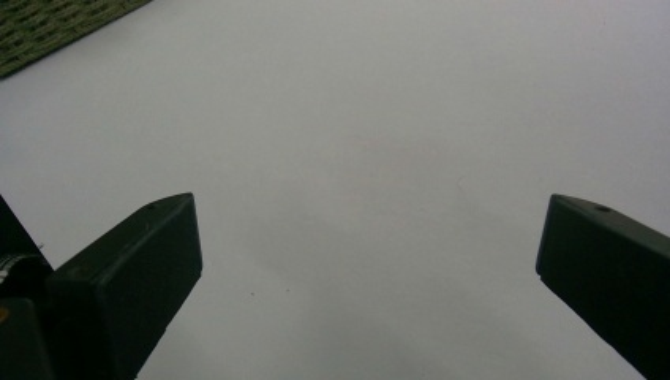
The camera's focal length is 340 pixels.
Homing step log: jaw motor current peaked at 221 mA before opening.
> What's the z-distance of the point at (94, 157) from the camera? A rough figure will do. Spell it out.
two hundred fifty-nine millimetres
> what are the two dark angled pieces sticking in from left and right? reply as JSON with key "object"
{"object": "gripper fingers"}
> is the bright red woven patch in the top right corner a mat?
There's no red patch in the top right; the woven-looking patch is green and in the top left, and I can't tell if it's a mat.
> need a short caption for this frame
Open gripper above a bare white surface
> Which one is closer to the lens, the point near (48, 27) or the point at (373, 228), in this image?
the point at (373, 228)
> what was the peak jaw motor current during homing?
221 mA
